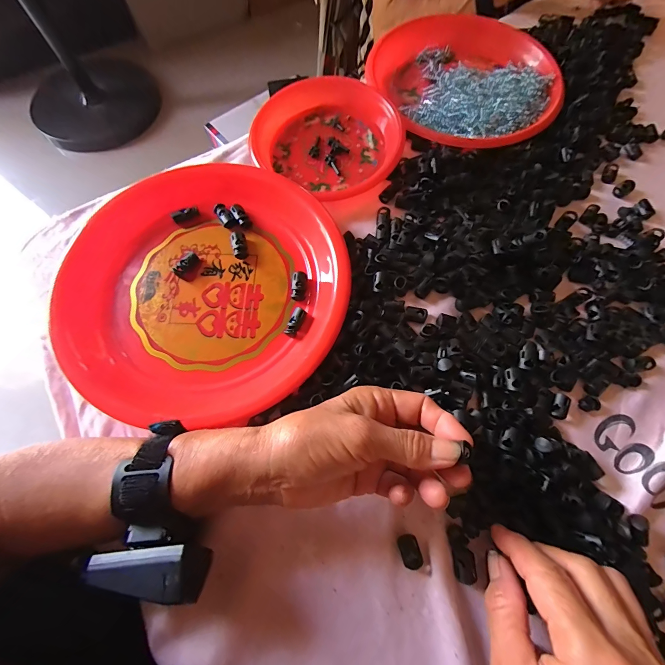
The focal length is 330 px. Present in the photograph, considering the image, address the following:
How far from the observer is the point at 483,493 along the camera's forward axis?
25.0cm

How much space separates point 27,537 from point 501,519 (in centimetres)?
32.3

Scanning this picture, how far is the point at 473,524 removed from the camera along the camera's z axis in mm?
249

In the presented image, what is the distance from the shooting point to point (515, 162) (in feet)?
1.150

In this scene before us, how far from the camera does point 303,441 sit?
19.4 centimetres

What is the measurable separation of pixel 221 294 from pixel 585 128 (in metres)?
0.439

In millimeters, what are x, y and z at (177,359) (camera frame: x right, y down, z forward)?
(-139, 24, 295)

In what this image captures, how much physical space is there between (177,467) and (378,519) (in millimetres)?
151

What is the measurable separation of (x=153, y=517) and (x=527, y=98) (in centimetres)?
54.0

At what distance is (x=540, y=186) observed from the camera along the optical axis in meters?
0.344

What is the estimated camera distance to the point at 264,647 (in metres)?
0.223

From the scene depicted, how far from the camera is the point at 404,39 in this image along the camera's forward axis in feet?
1.413

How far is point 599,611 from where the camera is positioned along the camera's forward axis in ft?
0.576

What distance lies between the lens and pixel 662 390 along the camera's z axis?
28.2 centimetres

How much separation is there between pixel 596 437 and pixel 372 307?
8.42 inches

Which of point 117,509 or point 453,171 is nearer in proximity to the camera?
point 117,509

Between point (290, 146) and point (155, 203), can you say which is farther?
point (290, 146)

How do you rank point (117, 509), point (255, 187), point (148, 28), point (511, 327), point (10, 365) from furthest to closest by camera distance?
point (148, 28) > point (10, 365) > point (255, 187) > point (511, 327) > point (117, 509)

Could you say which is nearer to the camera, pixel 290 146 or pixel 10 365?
pixel 290 146

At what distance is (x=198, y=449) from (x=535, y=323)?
296 millimetres

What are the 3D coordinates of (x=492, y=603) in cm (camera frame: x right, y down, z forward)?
(9.9, 16.8, 20.4)

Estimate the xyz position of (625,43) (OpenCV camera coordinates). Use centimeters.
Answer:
(37.3, -36.8, 41.8)

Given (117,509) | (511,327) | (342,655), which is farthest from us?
(511,327)
